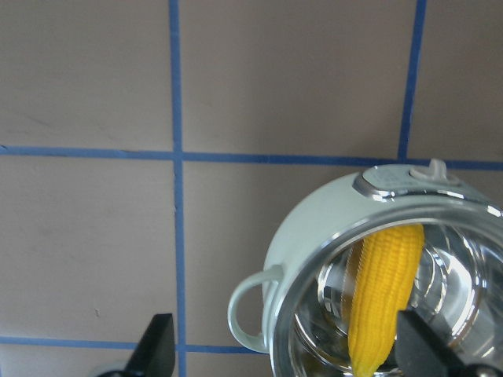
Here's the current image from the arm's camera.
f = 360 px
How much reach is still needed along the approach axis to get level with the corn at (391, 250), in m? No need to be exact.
Approximately 0.15 metres.

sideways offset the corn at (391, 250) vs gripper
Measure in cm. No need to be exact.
Maybe 10 centimetres to the right.

